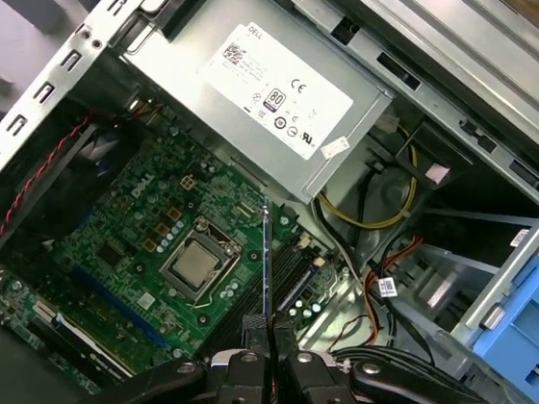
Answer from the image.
What would you say the width of the CPU socket located at (x=207, y=252) is? Report lengths in millimetres. Tell me briefly.
Probably around 46 millimetres.

So how far away from us is the CPU socket located at (x=207, y=252) in this picture? Report lengths in millimetres. Tell me briefly.
I'd say 344 millimetres.

Camera distance of the blue strip located at (x=77, y=273)? Report lengths in millimetres. Tell me briefly.
I'd estimate 344 millimetres.

What is the true length of the CPU socket located at (x=207, y=252), not its size in pixels? Report lengths in millimetres. Tell me briefly.
About 66 millimetres, I think.

